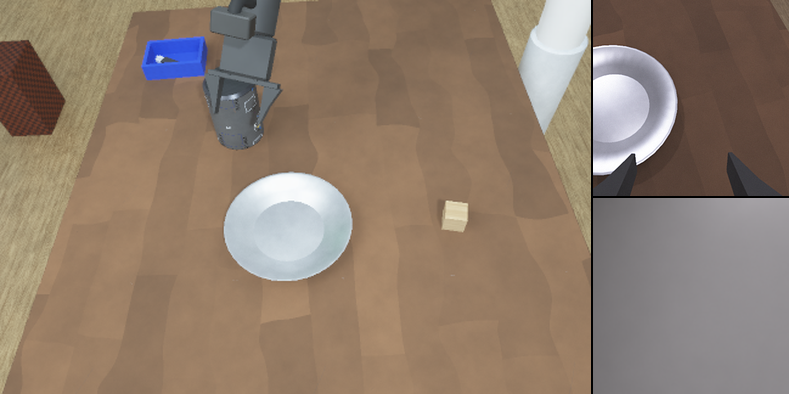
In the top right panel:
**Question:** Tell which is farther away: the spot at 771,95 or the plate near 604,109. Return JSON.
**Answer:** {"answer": "spot at 771,95"}

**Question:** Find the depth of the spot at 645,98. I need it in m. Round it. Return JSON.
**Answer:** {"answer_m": 0.25}

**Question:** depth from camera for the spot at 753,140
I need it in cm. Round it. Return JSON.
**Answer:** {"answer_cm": 26}

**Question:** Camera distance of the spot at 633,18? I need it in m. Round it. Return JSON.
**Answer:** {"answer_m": 0.30}

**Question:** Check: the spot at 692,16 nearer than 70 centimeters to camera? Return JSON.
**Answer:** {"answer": true}

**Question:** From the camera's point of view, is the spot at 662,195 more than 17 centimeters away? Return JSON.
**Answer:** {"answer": true}

